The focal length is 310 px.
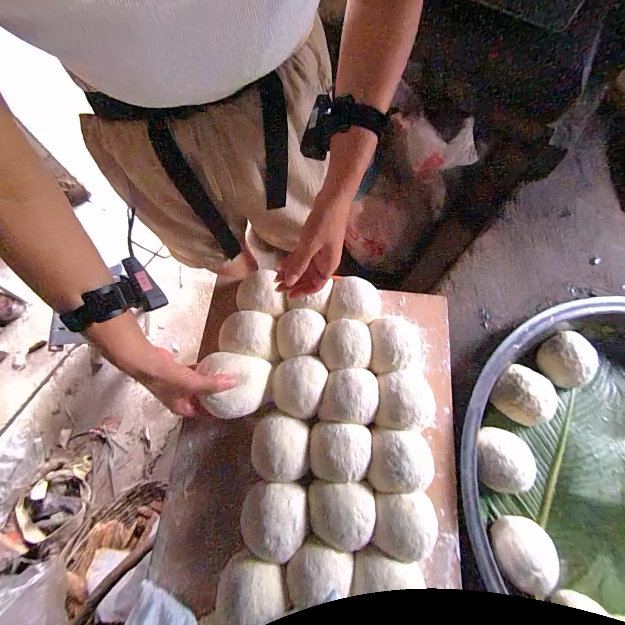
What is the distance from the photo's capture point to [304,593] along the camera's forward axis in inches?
14.40

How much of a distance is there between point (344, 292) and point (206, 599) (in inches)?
17.40

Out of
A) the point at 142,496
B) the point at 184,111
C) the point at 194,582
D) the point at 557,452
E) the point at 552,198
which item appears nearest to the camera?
the point at 184,111

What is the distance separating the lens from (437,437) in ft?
1.559

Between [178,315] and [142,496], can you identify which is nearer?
[142,496]

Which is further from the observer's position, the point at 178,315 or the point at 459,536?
the point at 178,315

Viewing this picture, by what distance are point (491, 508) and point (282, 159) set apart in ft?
2.104

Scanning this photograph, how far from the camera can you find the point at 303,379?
1.429 feet

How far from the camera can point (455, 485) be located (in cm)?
45.0

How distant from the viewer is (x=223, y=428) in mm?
465

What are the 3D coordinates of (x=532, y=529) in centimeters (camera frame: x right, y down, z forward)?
(33.2, 32.8, 47.4)

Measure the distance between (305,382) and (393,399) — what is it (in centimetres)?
12.6

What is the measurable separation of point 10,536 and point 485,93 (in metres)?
1.744

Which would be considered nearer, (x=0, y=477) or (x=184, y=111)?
(x=184, y=111)

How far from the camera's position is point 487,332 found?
54.8 centimetres

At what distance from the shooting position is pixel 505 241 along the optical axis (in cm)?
61.5

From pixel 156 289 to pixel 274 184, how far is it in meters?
0.232

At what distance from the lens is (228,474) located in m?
0.445

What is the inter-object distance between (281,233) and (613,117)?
28.60 inches

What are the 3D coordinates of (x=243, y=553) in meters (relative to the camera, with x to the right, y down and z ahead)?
(-0.088, 0.306, 0.395)

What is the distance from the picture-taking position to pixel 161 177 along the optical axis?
42.3cm

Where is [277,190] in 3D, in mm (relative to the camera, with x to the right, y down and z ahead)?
(-56, -193, 482)

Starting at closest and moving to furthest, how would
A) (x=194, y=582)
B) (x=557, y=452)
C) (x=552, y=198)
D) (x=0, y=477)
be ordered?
(x=194, y=582), (x=557, y=452), (x=552, y=198), (x=0, y=477)
